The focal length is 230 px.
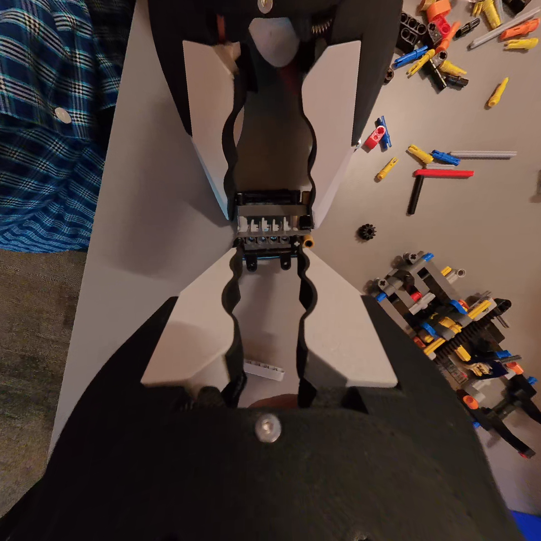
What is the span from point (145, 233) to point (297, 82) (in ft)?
0.507

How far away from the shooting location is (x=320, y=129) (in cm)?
11.6

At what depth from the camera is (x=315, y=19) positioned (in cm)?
9.2

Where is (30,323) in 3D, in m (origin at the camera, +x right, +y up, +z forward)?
(-0.984, -0.215, 0.928)

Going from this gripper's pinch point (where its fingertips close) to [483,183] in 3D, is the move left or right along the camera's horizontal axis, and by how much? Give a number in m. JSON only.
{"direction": "right", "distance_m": 0.179}

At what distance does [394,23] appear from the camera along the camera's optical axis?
0.286ft

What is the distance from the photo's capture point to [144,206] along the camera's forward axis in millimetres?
183

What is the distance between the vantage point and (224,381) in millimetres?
72

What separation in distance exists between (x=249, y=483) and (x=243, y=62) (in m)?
0.178

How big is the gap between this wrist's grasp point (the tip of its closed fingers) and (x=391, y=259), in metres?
0.113

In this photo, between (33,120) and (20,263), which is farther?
(20,263)

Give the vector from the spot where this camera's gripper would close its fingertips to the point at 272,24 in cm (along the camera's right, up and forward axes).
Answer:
(0.0, 9.9, -4.8)

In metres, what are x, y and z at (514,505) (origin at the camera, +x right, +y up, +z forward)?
(0.249, -0.240, 0.232)

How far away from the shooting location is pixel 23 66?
0.138 m

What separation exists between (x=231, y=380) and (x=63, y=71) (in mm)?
252

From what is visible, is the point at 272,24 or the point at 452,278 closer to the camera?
the point at 272,24

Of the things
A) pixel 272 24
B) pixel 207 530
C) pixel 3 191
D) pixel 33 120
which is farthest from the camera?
pixel 3 191

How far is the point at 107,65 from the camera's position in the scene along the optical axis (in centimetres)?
23.4

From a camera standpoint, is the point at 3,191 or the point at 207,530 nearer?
the point at 207,530

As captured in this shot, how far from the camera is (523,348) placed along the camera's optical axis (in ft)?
0.692

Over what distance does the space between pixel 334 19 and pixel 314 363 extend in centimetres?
12.9

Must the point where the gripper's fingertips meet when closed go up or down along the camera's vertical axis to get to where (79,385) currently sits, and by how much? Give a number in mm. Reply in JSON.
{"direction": "down", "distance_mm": 115}

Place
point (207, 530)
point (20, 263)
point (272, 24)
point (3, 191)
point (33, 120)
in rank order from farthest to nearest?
1. point (20, 263)
2. point (3, 191)
3. point (33, 120)
4. point (272, 24)
5. point (207, 530)

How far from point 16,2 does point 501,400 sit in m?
0.473

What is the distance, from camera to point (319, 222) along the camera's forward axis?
16.8cm

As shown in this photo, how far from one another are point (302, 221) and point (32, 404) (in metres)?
1.446

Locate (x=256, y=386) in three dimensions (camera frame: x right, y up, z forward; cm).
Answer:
(-1.2, -10.5, 20.6)
